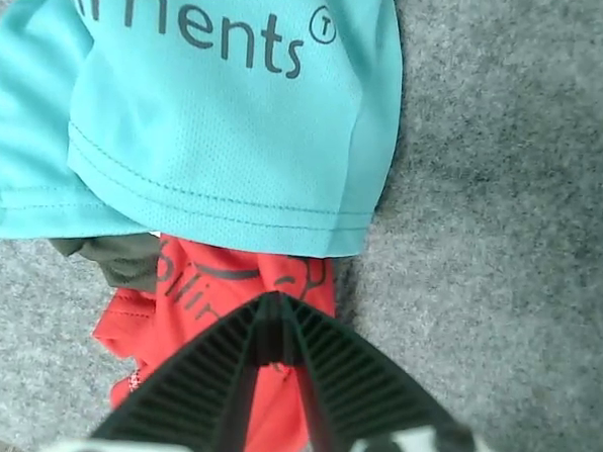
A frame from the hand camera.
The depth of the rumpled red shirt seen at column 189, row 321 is 0.196 meters.
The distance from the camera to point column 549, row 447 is 0.235 meters.
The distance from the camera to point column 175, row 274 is 0.188 meters.
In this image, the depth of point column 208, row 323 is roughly 0.192 meters.
